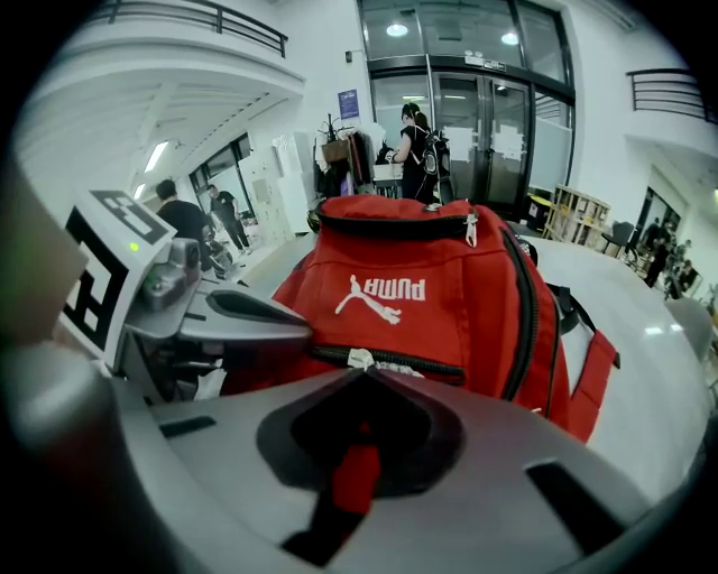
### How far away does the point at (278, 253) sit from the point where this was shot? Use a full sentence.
The z-distance from the camera to the point at (278, 253) is 2.51 m.

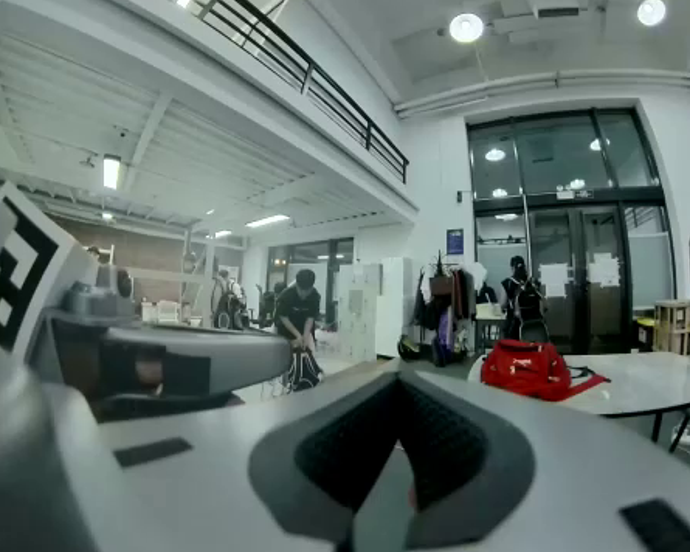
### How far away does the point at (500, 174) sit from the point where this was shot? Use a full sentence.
The z-distance from the camera to the point at (500, 174) is 3.36 m.

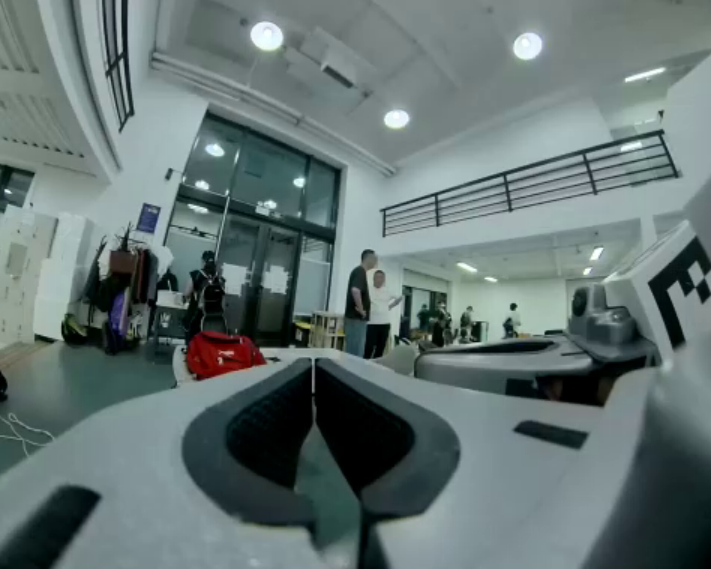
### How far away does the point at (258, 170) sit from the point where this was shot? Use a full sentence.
The z-distance from the camera to the point at (258, 170) is 3.95 m.

